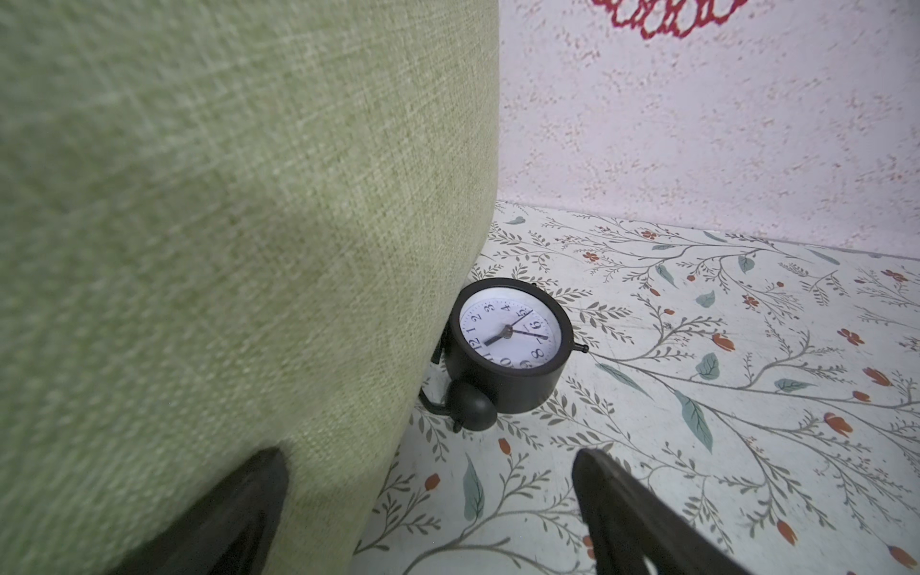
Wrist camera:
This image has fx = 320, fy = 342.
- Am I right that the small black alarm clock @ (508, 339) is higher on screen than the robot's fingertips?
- Yes.
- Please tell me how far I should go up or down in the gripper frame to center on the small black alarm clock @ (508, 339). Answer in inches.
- It's 2in down.
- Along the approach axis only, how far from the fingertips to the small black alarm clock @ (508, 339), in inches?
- Approximately 5in.
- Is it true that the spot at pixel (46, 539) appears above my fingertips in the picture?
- No.
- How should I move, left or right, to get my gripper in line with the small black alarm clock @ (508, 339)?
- Going by the photo, right.
